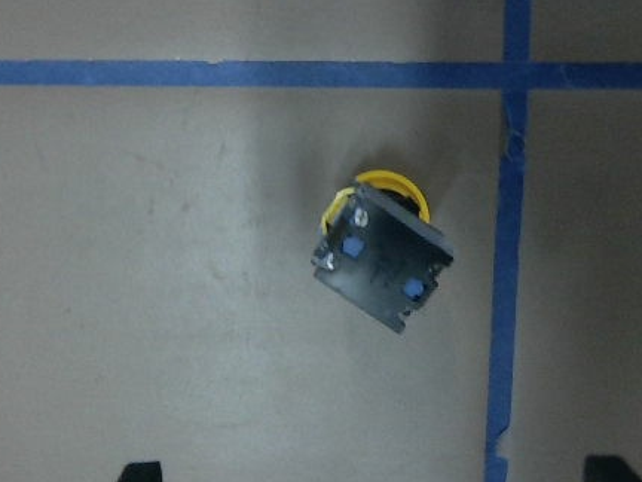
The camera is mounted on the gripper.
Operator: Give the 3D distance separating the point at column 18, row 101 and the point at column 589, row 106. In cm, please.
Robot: 21.3 cm
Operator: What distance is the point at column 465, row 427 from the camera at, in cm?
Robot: 28.0 cm
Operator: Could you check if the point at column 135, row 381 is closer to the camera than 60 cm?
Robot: Yes
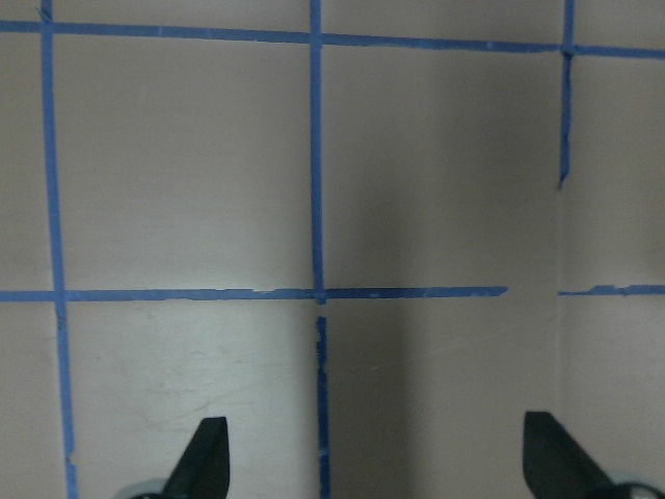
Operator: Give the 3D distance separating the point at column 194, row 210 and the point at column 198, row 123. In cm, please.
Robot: 8.0 cm
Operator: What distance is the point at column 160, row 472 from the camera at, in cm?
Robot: 46.1 cm
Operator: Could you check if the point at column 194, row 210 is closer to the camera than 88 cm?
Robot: Yes
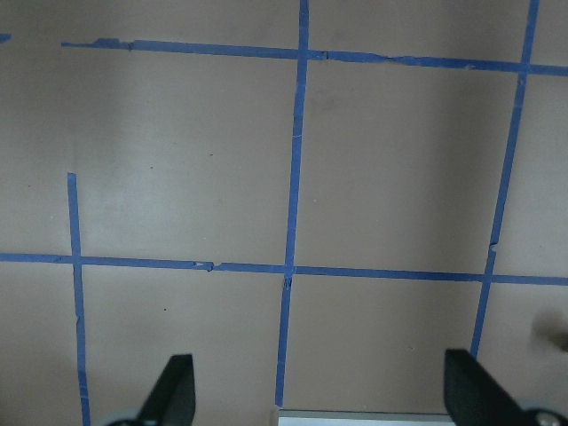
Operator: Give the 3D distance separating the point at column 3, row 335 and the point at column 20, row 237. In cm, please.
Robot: 13.1 cm
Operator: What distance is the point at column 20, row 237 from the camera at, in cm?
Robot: 46.9 cm
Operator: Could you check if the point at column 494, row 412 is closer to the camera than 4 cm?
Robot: No
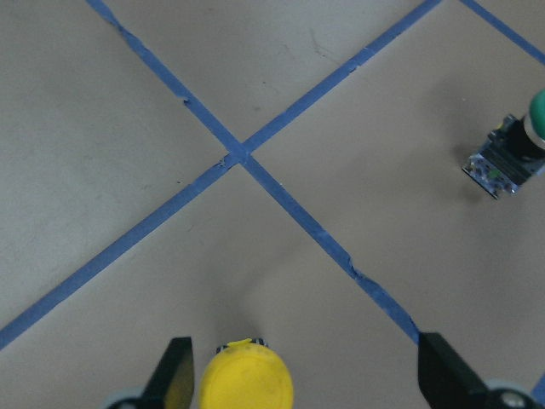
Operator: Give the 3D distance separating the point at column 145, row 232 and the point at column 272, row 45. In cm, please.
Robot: 17.4 cm
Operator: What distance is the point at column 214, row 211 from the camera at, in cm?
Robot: 26.3 cm
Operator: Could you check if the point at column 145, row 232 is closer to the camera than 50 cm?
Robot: Yes
